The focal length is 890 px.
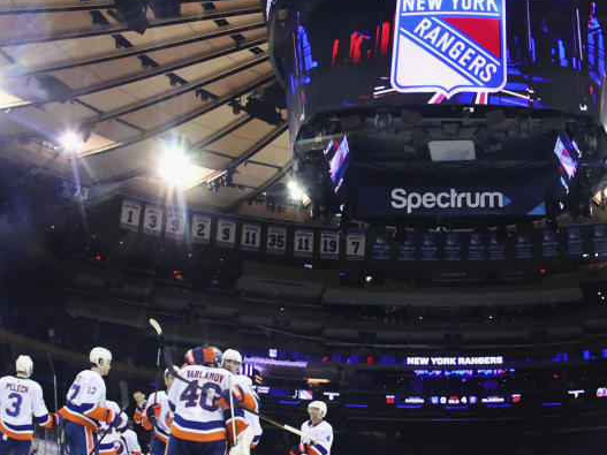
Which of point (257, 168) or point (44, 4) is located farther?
point (257, 168)

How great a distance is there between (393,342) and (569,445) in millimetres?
10152

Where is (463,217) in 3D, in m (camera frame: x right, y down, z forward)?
(3.02, -0.19, 16.69)

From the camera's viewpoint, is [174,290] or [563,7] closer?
[563,7]

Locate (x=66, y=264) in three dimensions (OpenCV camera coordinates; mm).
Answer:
(-9982, 1545, 38617)

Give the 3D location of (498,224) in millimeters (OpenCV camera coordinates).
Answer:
(3750, -65, 16997)

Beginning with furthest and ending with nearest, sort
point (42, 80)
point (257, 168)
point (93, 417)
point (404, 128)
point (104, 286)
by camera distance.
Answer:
point (104, 286) > point (257, 168) > point (42, 80) > point (404, 128) > point (93, 417)

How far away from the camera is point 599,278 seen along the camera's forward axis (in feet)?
137

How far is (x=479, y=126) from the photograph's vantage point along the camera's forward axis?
1468 centimetres

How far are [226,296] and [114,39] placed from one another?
23.4m

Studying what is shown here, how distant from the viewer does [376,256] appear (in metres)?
42.8

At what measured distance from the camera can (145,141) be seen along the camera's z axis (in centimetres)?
2582

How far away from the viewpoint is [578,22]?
14518 millimetres

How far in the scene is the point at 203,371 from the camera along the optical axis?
10.5 metres

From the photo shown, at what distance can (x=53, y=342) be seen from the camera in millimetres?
36879

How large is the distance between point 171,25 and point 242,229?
67.8 ft

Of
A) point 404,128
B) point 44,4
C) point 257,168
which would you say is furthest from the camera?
point 257,168

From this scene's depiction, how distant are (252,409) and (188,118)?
1311 centimetres

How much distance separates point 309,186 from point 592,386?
1180 inches

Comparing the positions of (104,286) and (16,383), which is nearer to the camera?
(16,383)

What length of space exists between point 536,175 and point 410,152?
7.90 ft

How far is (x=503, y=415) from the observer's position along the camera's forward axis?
44.3 metres

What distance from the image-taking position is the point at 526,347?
4287 cm
